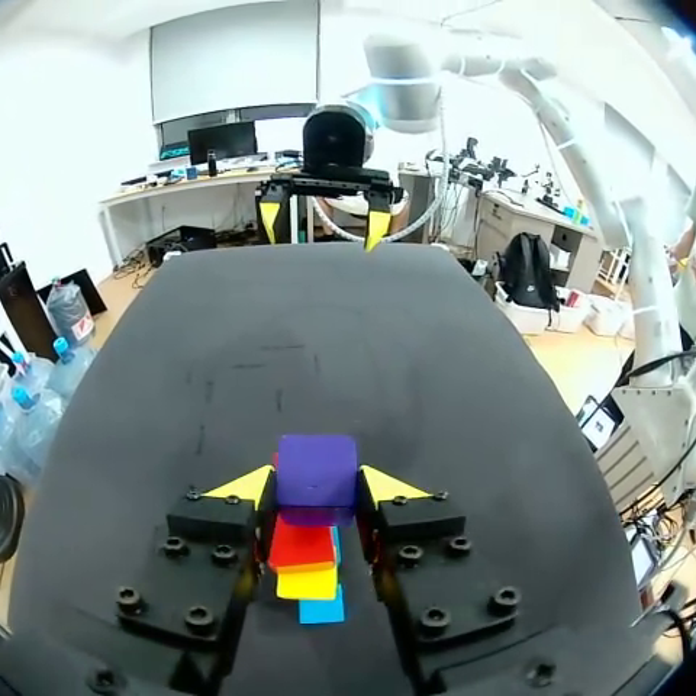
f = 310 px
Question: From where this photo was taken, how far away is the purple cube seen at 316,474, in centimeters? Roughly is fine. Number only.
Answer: 10

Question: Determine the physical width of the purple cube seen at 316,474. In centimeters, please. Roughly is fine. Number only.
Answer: 3

